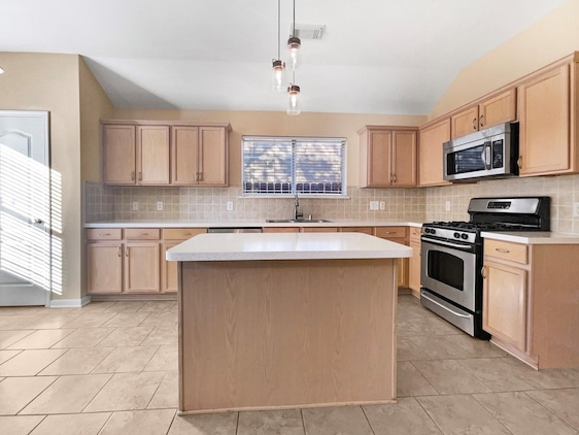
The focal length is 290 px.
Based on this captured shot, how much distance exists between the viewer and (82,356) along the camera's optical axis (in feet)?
7.30

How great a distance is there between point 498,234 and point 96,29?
13.6 ft

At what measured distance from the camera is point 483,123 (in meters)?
2.86

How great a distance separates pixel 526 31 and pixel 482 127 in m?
0.96

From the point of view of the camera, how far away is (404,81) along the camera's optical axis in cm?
377

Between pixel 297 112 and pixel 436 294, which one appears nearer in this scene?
pixel 297 112

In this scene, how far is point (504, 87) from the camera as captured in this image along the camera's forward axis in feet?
8.52

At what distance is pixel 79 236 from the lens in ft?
10.6

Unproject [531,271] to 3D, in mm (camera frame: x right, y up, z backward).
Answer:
(1691, -377, -2141)

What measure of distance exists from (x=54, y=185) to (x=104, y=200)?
615mm

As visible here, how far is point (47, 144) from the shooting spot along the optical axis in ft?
10.3

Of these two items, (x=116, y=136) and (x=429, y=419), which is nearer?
(x=429, y=419)

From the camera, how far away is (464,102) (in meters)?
3.62

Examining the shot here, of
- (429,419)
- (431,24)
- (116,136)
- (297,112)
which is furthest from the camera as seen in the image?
(116,136)

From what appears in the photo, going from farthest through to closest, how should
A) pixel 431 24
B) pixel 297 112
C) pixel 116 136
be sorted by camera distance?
1. pixel 116 136
2. pixel 431 24
3. pixel 297 112

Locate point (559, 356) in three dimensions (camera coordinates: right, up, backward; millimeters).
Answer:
(1909, -978, -2180)

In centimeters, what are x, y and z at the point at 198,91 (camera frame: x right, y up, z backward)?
(-118, 163, -373)

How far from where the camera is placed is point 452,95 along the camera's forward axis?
3817 millimetres

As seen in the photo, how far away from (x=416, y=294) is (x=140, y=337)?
3.12m

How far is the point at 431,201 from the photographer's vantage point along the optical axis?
14.0ft

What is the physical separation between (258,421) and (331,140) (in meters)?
3.56

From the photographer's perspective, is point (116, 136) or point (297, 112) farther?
point (116, 136)

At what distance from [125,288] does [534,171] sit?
13.7 feet
